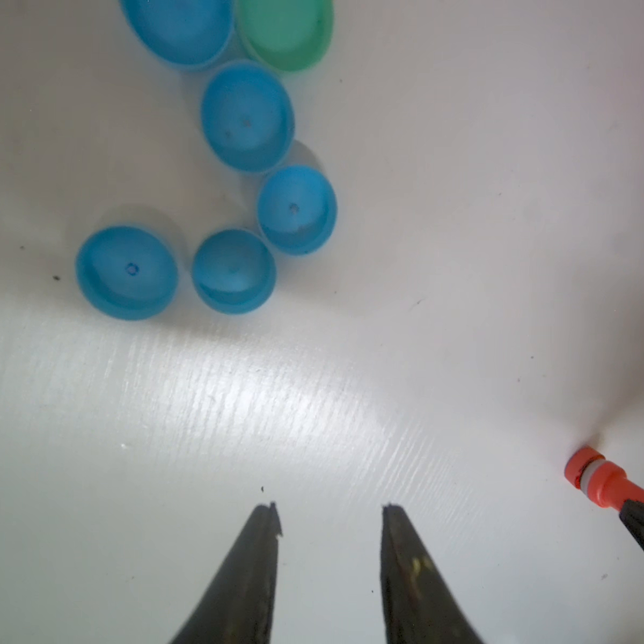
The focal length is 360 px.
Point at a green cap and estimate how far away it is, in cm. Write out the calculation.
Position in the image: (286, 33)
Opposite edges: (240, 36), (331, 36)
Apparent span = 331 − 240 = 91 px
Physical span ≈ 2.5 cm
Distance = focal length × physical span ÷ apparent span = 360 × 2.5 ÷ 91 = 9.9 cm
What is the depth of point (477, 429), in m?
0.189
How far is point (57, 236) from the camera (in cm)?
10.1
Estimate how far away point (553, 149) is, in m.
0.145
